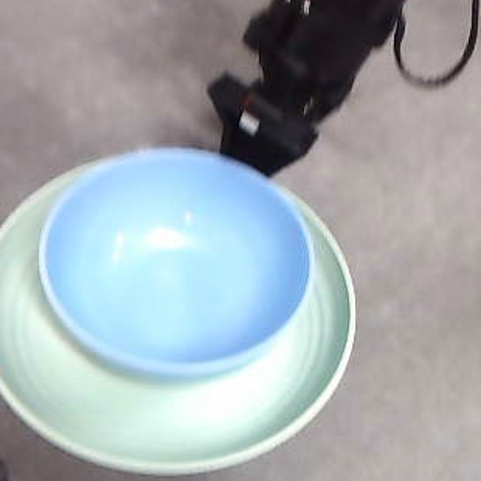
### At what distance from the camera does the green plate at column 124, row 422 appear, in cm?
32.8

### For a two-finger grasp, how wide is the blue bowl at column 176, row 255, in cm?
13.5

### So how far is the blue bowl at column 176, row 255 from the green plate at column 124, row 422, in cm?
11.5

